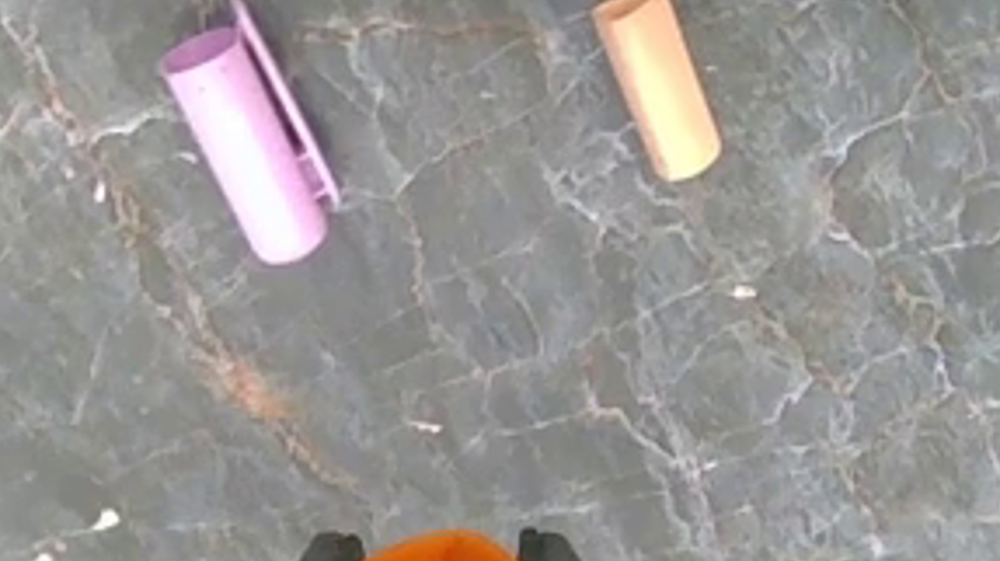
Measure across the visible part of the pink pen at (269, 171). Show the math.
Physical size: about 4.1 cm
Edges: (203, 32), (308, 252)
Size in pixels = sqrt((308 - 203)^2 + (252 - 32)^2) = 244 px
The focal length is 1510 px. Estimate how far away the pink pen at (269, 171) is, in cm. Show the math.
Depth = focal length * physical size / size in pixels = 1510 * 4.1 / 244 = 25.4 cm
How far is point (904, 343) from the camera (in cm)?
26.9
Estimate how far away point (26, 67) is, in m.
0.281
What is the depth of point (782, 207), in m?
0.260
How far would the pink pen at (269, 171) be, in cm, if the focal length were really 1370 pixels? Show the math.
Depth = focal length * physical size / size in pixels = 1370 * 4.1 / 244 = 23.0 cm
